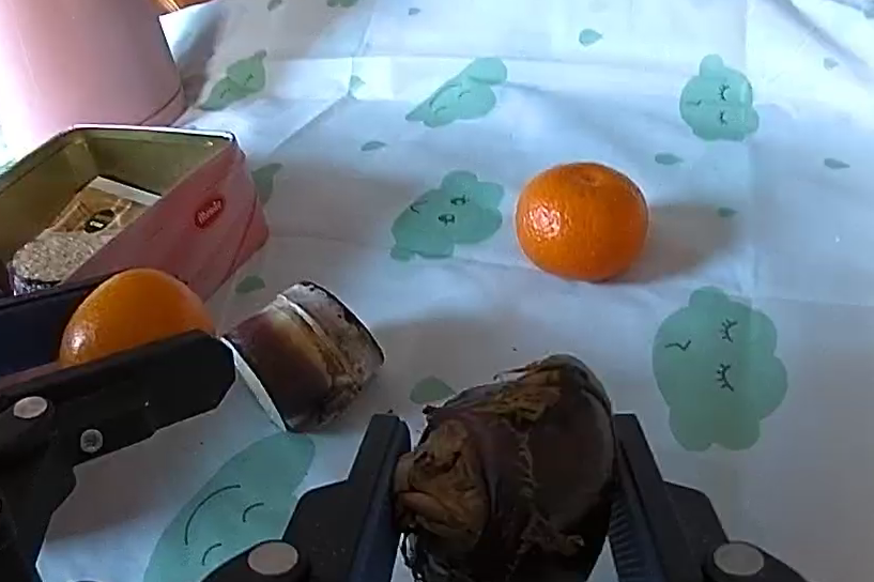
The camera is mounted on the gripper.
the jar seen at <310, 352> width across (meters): 0.036
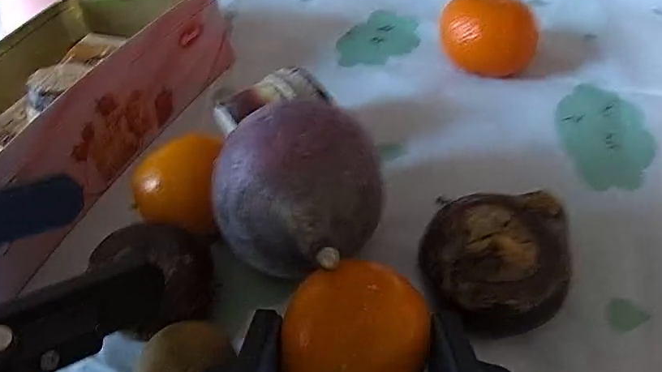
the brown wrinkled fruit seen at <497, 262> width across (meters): 0.040
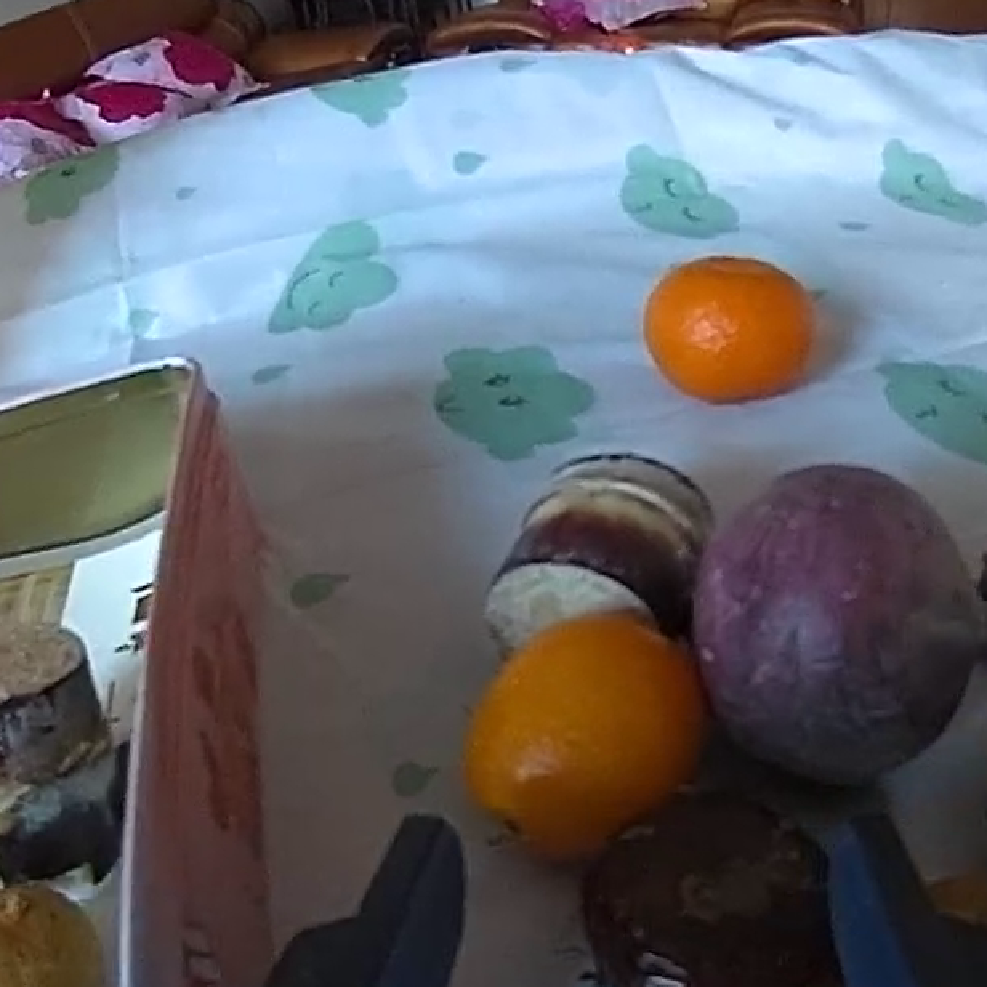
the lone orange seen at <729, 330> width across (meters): 0.047
